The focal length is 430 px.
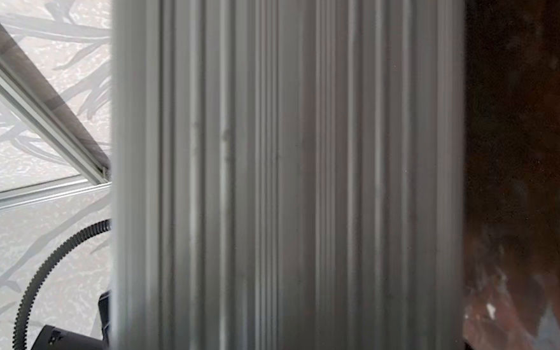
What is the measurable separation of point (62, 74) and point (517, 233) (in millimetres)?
712

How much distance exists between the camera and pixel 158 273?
6.6cm

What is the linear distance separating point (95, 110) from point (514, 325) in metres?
0.783

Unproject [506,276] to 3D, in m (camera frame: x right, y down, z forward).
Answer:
(0.064, 0.026, 0.126)

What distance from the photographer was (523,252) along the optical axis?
4.52 inches

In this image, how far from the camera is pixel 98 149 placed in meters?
0.911

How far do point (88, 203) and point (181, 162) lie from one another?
102.9 cm

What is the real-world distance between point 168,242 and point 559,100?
0.082 meters

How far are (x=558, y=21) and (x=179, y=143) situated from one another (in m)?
0.077

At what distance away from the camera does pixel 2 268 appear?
960 mm

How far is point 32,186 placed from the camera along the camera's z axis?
98.7 centimetres

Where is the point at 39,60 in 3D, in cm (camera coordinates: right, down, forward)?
(-35.9, -16.3, 63.0)

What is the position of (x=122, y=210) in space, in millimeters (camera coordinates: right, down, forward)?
(-23, 4, 65)

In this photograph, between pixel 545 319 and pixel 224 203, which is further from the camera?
pixel 545 319

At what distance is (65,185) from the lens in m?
0.989

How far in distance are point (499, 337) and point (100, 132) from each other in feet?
2.752

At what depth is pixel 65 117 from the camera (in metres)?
0.781

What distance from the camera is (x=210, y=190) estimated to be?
64 mm

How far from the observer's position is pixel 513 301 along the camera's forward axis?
0.125 meters
